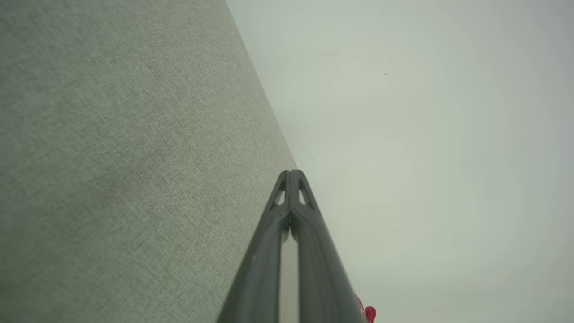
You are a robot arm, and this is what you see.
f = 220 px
Which is farther out, the spot at pixel (323, 187) or the spot at pixel (420, 72)?
Answer: the spot at pixel (323, 187)
The spot at pixel (425, 112) is how far from the camera? Measure in inches.
Answer: 20.4 in
Need to know if the spot at pixel (528, 120) is further from the camera than the spot at pixel (513, 278).
Answer: no
Let me know the depth of the spot at pixel (463, 258). Measure in inches.
Answer: 26.9 in
